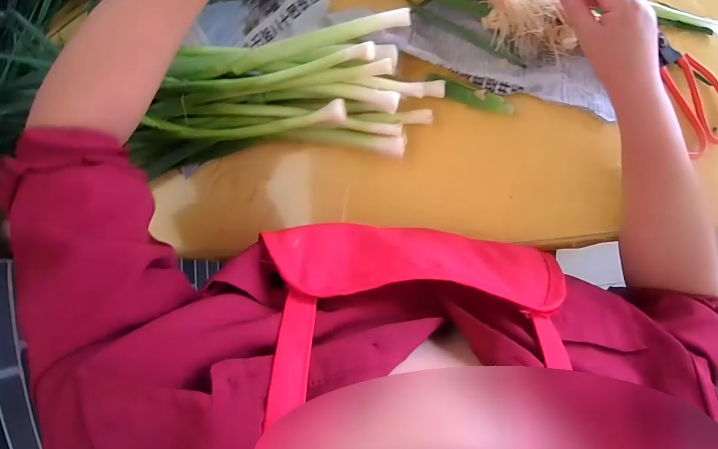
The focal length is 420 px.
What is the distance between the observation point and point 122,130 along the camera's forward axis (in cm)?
26.9

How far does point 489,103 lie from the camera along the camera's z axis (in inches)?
13.43

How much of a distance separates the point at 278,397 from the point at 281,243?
119 mm

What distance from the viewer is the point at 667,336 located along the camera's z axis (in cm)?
25.0

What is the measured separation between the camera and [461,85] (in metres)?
0.346

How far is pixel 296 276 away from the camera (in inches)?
10.07

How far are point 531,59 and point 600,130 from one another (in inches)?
3.66

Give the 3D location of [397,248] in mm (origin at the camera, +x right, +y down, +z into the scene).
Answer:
(24, 16, 271)

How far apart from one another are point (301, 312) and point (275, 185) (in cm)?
17.8

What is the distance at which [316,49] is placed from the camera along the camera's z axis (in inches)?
12.45

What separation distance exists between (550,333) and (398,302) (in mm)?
99

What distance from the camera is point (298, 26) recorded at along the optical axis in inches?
14.68

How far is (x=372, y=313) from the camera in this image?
242mm

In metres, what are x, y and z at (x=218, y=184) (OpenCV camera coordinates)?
(-0.137, -0.035, 0.392)

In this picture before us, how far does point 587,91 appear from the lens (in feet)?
1.073

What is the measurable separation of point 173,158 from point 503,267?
31.4cm

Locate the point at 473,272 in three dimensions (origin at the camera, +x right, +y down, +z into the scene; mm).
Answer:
(73, 32, 263)

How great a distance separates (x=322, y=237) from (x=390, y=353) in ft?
0.333
